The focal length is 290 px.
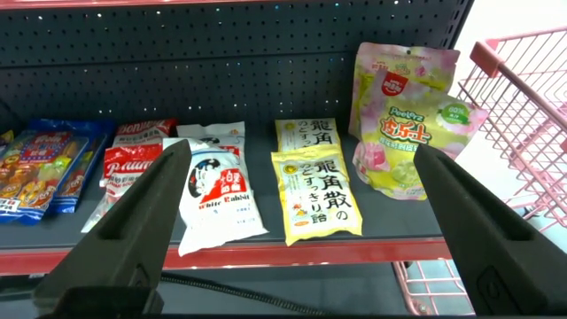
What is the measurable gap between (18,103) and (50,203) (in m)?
0.22

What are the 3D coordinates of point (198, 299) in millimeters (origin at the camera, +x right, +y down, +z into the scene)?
(-184, 298, 641)

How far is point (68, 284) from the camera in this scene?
63 millimetres

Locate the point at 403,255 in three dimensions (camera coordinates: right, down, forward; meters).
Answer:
(0.172, 0.130, 0.412)

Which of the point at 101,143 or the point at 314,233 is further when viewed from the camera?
the point at 101,143

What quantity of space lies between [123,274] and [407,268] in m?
0.74

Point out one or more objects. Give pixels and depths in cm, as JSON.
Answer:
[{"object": "green pouch", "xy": [403, 133], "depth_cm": 39.0}, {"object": "white bag", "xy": [217, 191], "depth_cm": 40.7}, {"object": "yellow bag", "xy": [320, 191], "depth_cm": 43.4}]

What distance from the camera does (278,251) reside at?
0.39 metres

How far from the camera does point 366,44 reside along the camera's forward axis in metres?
0.42

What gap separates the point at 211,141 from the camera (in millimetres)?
498

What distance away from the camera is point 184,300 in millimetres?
640

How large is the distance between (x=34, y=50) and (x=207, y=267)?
1.362 feet

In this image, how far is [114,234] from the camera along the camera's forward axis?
0.259 feet

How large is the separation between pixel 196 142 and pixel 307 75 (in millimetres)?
210

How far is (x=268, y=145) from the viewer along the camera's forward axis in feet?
1.71

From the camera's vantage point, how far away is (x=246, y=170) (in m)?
0.48
